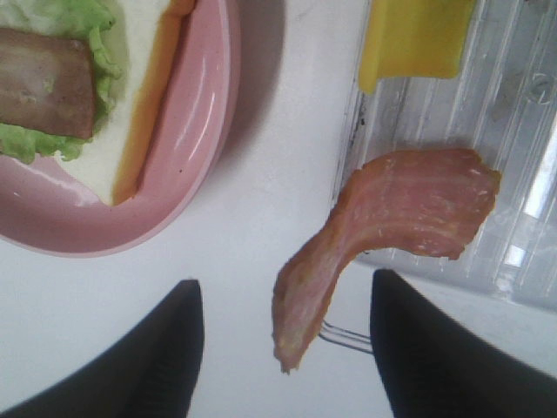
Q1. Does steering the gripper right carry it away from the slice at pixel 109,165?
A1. yep

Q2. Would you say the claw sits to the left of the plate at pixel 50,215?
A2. nope

